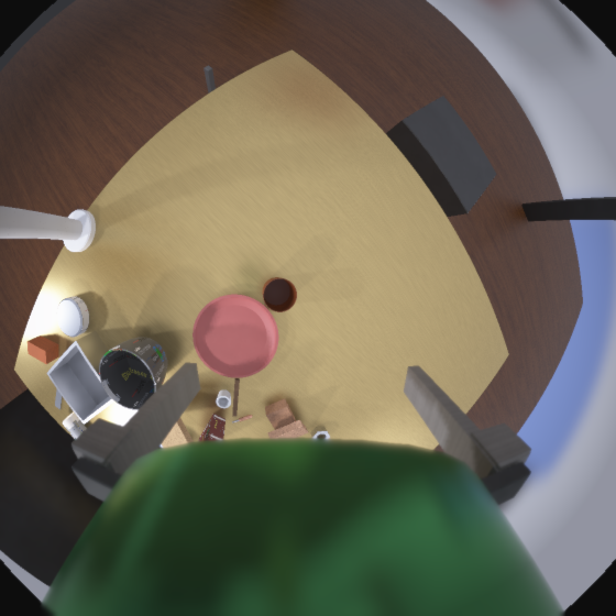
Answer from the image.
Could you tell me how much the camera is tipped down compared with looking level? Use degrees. 74 degrees
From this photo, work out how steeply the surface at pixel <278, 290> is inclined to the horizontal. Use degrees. 0 degrees
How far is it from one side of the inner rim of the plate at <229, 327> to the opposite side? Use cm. 16 cm
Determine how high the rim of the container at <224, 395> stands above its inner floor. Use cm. 3 cm
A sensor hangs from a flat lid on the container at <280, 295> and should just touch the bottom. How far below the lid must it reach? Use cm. 6 cm
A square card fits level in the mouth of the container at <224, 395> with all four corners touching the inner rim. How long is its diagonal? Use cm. 2 cm
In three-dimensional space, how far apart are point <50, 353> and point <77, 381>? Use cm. 10 cm
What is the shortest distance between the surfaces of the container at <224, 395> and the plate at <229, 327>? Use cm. 4 cm
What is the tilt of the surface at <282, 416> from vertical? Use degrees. 89 degrees
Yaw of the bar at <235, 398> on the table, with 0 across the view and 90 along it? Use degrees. 80 degrees
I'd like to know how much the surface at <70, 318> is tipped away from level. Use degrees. 0 degrees
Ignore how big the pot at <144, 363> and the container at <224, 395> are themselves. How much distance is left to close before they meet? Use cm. 11 cm
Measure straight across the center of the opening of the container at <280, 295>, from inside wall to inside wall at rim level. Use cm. 6 cm
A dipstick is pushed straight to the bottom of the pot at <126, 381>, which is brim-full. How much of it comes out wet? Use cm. 10 cm
